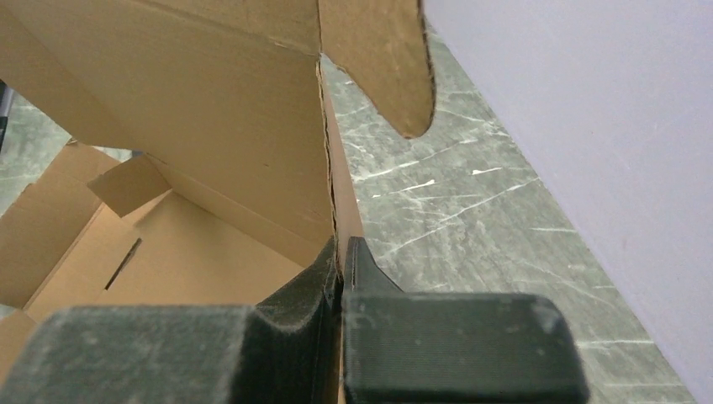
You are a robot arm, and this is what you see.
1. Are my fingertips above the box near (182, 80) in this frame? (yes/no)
no
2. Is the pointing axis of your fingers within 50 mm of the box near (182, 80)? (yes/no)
no
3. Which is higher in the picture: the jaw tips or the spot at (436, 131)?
the spot at (436, 131)
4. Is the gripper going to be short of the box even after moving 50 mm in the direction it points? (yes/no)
yes
